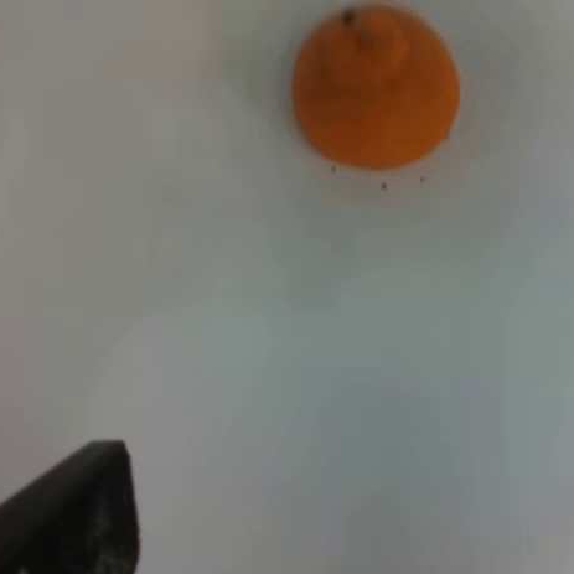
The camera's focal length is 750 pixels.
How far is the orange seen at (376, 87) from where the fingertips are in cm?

around 27 cm

